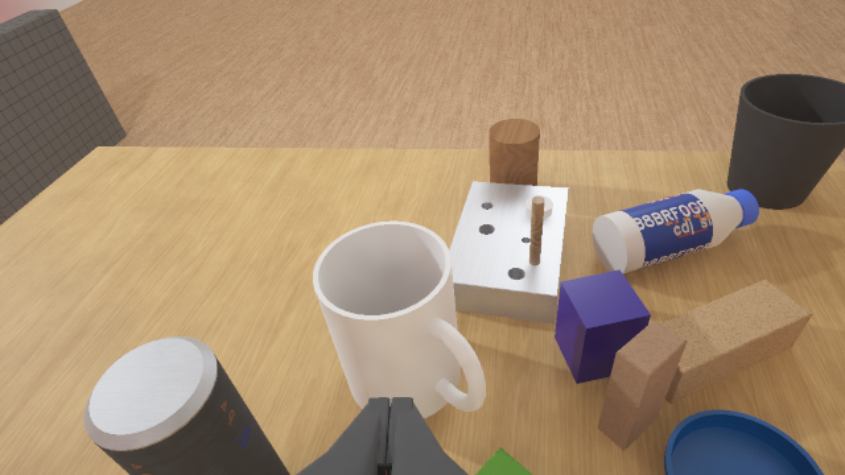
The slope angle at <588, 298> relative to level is 0°.
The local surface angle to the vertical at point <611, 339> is 0°.
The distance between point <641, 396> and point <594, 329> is 5 centimetres.
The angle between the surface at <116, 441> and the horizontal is 44°.
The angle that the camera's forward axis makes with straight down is 49°.
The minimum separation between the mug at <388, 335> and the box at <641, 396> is 7 centimetres.
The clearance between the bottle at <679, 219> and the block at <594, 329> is 4 centimetres.
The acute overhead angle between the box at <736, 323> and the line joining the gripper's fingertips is 21°.
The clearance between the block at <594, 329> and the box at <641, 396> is 2 centimetres.
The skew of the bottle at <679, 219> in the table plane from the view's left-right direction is 16°.
